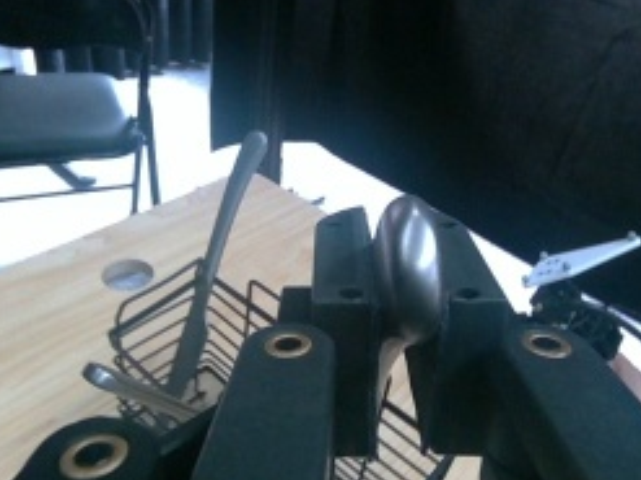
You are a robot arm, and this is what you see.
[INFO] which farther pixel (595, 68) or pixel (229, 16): pixel (229, 16)
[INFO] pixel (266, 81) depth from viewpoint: 1.58 meters
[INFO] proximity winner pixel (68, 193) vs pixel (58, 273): pixel (58, 273)
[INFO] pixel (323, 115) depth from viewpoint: 1.80 meters
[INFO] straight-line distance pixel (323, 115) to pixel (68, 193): 0.80 meters
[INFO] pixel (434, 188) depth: 1.59 meters
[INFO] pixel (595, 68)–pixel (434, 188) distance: 0.53 meters
